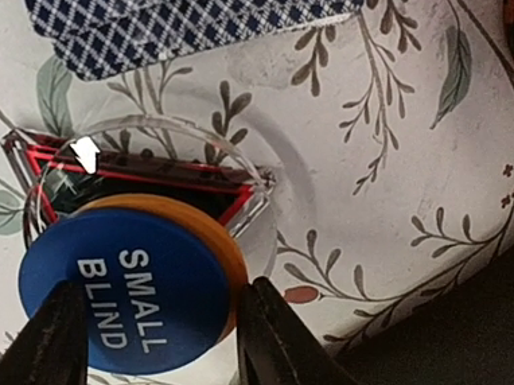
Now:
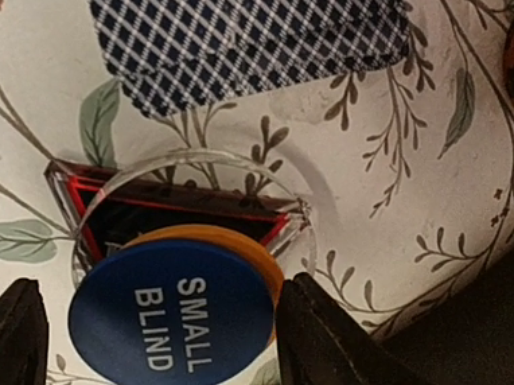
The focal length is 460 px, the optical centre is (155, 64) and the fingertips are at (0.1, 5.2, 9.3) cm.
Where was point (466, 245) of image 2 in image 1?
[472, 228]
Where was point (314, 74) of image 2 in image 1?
[255, 29]
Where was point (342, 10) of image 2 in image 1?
out of view
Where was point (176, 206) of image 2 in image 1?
[134, 176]
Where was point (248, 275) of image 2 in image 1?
[197, 251]
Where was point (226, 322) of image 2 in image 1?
[177, 301]
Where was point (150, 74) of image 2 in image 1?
[80, 35]
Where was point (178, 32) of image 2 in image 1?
out of view
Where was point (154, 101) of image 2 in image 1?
[87, 63]
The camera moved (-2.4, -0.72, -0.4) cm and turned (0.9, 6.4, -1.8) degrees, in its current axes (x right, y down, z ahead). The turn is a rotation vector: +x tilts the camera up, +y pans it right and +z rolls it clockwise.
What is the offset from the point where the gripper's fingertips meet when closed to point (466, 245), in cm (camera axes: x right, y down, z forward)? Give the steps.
In image 1: (472, 228)
Lens distortion: too large to triangulate
Depth ~ 12.3 cm
Right of the camera ~ 10.6 cm
Down from the camera ~ 6.1 cm
From the fingertips = (right, down, depth) - fingertips = (10.6, 6.1, 12.3) - (0.1, 5.2, 9.3) = (10.5, 0.9, 3.0) cm
If I closed now, would that point be between the fingertips? no
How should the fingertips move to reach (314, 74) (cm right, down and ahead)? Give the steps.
In image 1: (255, 29)
Lens distortion: small
Corrected for the turn = (255, 29) rotated by (-0.9, -6.4, 1.8) degrees = (203, 39)
Disparity in x = 203 - 314 = -111 px
Pixels from centre = 203 - 155 = 48 px
Depth = (focal length * move right - pixels from centre * move ahead) / disparity = (460 * (-2.4) - 48 * (-0.4)) / (-111) = (-1104 - (-19.2)) / (-111) = -1084.8 / (-111) = 9.8 cm
Right of the camera = (x - centre x) * depth / focal length = (314 - 155) * 9.8 / 460 = 3.4 cm
Down from the camera = (y - centre y) * depth / focal length = (74 - 64) * 9.8 / 460 = 0.2 cm
From the fingertips = (right, down, depth) - fingertips = (3.4, 0.2, 9.8) - (0.1, 5.2, 9.3) = (3.3, -5.0, 0.5) cm
If I closed now, would that point be between the fingertips? no
